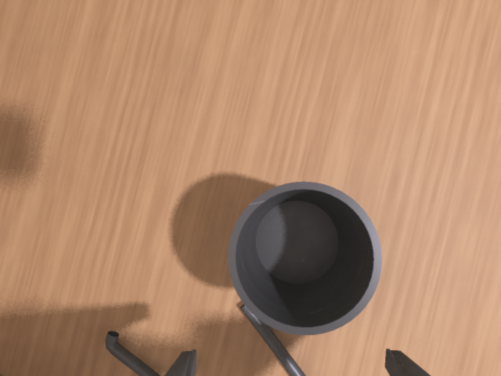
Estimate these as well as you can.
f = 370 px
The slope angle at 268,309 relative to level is 88°.
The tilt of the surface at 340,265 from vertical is 6°.
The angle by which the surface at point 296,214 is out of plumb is 90°.
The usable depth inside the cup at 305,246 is 5.5 cm.
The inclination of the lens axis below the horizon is 85°.
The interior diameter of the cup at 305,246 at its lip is 5.0 cm.
